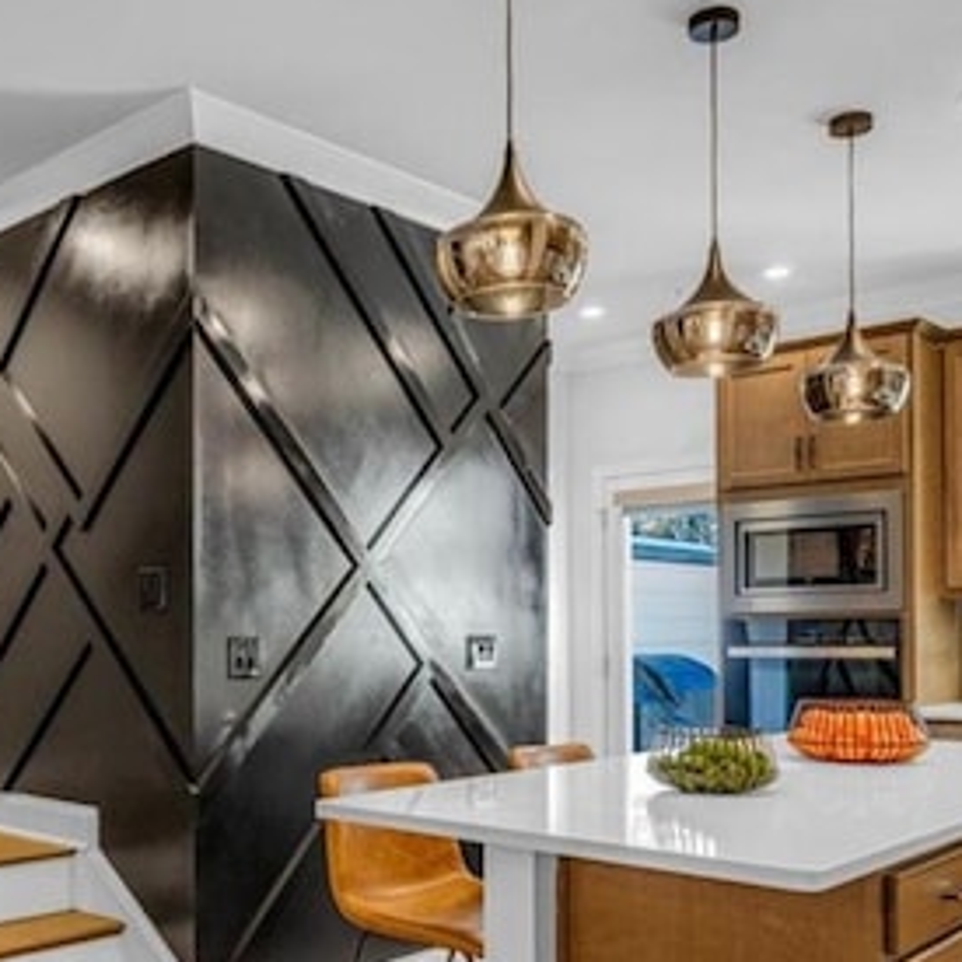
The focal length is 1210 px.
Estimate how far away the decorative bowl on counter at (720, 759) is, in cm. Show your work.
Endpoints: (647, 764), (777, 764)
Real span ~ 28.2 cm
Span in the image = 777 - 647 = 130 px
Distance = focal length * real span / span in the image = 1210 * 28.2 / 130 = 262.5 cm
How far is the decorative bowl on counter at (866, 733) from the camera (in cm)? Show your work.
Endpoints: (787, 733), (927, 733)
Real span ~ 35.7 cm
Span in the image = 927 - 787 = 140 px
Distance = focal length * real span / span in the image = 1210 * 35.7 / 140 = 308.6 cm
